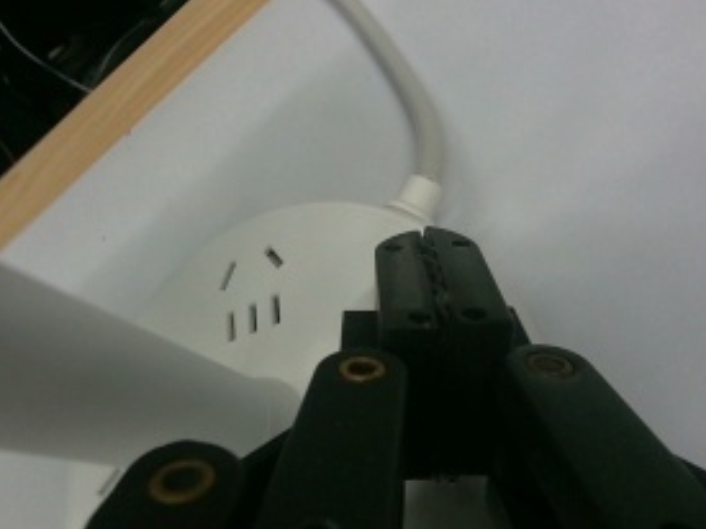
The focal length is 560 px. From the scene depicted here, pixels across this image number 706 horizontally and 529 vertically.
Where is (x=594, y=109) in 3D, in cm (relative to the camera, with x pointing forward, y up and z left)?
(14.7, 4.2, -6.5)

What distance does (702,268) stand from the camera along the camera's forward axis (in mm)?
119

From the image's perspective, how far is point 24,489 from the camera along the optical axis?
19.2 centimetres

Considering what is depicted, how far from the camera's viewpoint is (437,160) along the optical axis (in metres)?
0.163

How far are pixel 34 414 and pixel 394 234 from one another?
72 millimetres

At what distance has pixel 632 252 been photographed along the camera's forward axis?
0.417 ft

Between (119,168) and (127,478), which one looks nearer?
(127,478)

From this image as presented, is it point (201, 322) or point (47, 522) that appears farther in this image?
point (47, 522)

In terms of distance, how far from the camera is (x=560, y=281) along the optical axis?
0.132m

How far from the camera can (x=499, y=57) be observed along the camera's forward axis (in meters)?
0.170

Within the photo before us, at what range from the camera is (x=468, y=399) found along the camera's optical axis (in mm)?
79

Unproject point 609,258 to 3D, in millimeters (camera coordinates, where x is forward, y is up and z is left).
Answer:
(129, 2, -61)

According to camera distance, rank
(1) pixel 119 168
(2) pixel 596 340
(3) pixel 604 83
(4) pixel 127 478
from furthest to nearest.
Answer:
(1) pixel 119 168 > (3) pixel 604 83 > (2) pixel 596 340 > (4) pixel 127 478

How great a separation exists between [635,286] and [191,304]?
0.107m

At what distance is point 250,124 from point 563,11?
0.378 feet

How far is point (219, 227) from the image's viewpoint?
19.7 centimetres

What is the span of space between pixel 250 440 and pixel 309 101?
0.463ft

